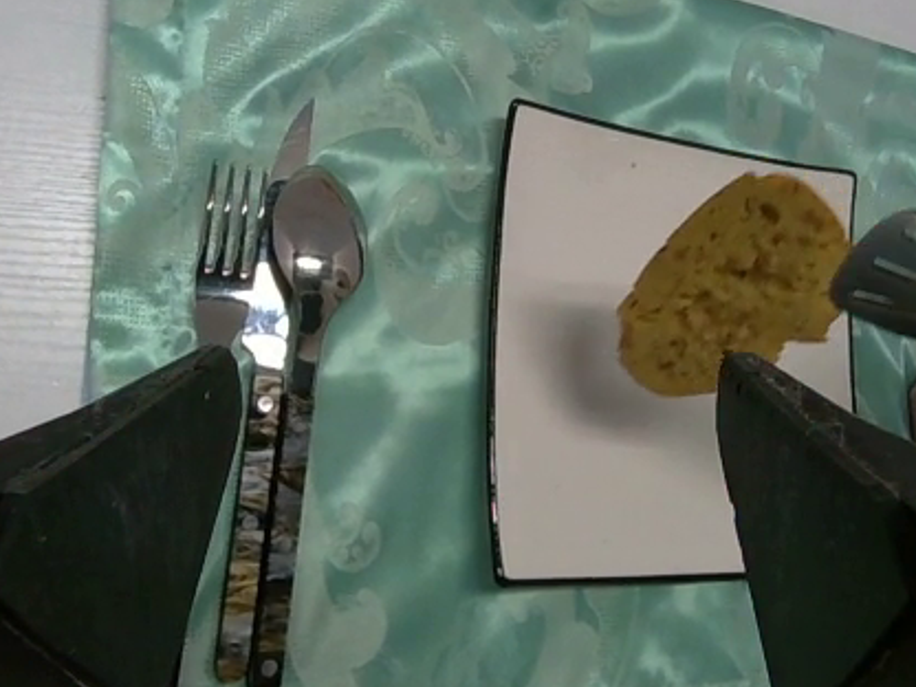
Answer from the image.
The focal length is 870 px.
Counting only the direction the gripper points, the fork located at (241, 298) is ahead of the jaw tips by 5.0 inches.
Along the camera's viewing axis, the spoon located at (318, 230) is 14.3 inches out.
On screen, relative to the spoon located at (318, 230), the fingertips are lower.
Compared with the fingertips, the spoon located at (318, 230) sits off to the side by 2.9 inches to the left.
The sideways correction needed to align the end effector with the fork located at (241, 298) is 4.0 inches to the left.
